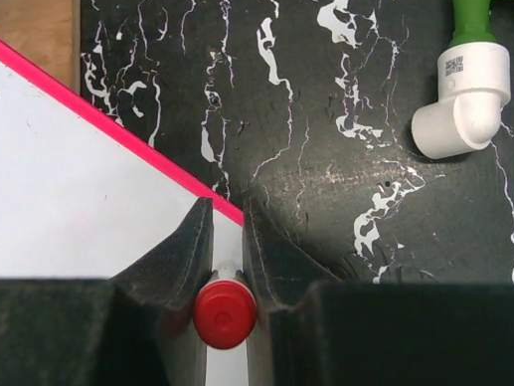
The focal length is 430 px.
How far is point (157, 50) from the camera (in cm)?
34.1
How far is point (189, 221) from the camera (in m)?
0.119
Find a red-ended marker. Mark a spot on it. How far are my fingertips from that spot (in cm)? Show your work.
Where the fingertips would meet: pixel (210, 202), depth ≈ 14.9 cm
Red-ended marker: pixel (225, 301), depth ≈ 8.7 cm
Forward = object depth - fingertip depth = 8.7 - 14.9 = -6.2 cm
Right of the fingertips ≈ 0.6 cm
Down from the fingertips ≈ 1.3 cm
Total distance = sqrt(forward^2 + right^2 + down^2) = sqrt((-6.2)^2 + 0.6^2 + 1.3^2) = 6.4 cm
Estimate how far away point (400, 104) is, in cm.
28.9
